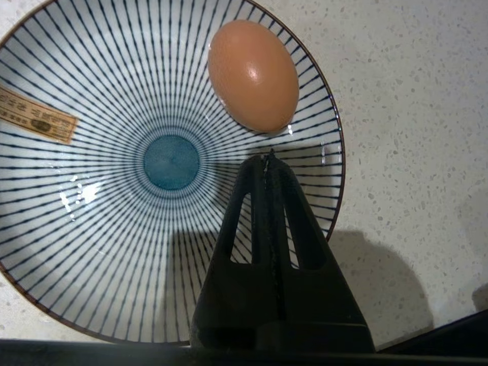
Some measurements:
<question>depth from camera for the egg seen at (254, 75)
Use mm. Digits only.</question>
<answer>160</answer>
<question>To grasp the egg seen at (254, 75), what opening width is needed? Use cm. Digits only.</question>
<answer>4.2</answer>
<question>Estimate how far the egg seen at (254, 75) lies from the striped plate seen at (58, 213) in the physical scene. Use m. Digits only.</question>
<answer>0.119</answer>
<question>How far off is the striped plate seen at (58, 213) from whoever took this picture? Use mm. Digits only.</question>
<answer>165</answer>
